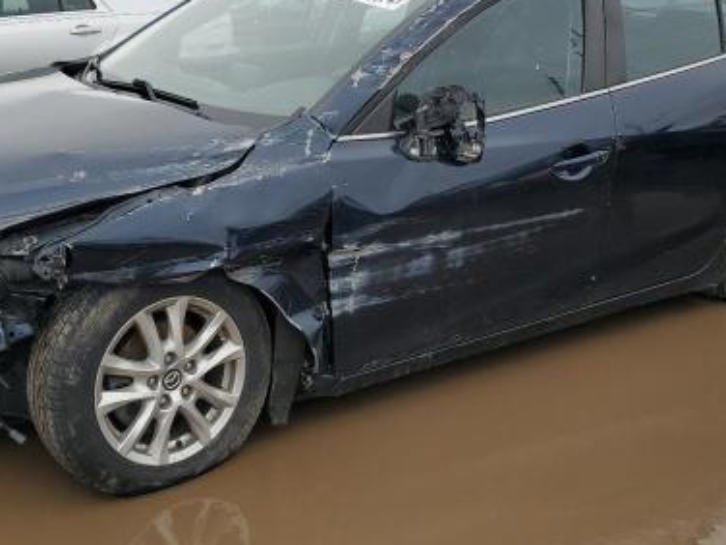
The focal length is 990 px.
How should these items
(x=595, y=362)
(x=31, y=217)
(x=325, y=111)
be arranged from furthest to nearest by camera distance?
(x=595, y=362) > (x=325, y=111) > (x=31, y=217)

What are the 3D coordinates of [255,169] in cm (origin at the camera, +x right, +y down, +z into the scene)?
(-32, -31, 296)

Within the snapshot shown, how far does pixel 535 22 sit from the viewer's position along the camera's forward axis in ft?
11.8

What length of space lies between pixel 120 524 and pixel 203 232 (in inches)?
34.5

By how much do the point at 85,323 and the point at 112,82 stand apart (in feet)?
4.28

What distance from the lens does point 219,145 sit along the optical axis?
2969mm

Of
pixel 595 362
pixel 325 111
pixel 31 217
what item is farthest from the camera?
pixel 595 362

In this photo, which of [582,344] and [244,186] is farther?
[582,344]

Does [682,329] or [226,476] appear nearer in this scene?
[226,476]

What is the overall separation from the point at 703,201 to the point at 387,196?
1.63 meters

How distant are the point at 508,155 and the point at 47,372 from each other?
170 centimetres

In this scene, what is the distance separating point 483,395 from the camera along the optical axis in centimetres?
374

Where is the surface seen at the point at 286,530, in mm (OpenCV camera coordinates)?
(-222, 741, 2889)

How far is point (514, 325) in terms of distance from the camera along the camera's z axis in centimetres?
367

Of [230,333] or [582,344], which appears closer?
[230,333]

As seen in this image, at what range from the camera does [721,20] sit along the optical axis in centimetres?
423

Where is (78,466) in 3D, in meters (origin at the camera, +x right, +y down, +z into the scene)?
(-0.82, 0.56, 2.84)

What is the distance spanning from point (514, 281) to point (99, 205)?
154cm

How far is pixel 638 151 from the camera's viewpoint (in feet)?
12.5

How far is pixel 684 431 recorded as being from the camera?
3.53 meters

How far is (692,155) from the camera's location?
13.1ft

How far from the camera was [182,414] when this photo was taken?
3.03 m

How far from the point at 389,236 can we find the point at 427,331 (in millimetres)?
398
